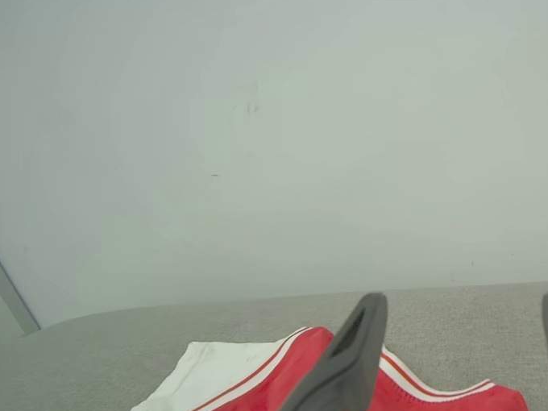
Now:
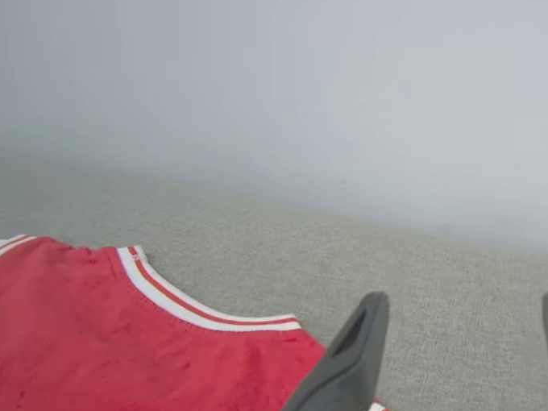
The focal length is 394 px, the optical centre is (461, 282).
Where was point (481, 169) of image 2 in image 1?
[547, 237]
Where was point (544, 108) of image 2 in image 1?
out of view
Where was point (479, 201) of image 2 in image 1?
out of view
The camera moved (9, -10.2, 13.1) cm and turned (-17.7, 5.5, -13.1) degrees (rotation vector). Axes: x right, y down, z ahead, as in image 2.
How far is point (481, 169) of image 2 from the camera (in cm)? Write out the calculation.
In image 1: (547, 237)
Lens distortion: small
Corrected for the turn = (547, 237) rotated by (17.7, -5.5, 13.1) degrees = (536, 127)
Disparity in x = 536 - 481 = 55 px
Pixels from centre = 536 - 461 = 75 px
Depth = (focal length × move right - pixels from centre × move ahead) / disparity = (394 × 9 - 75 × 13.1) / 55 = (3546 - 982.5) / 55 = 2563.5 / 55 = 46.6 cm
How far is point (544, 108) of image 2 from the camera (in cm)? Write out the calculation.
In image 1: out of view, so can't triangulate
Estimated depth ≈ 41.0 cm
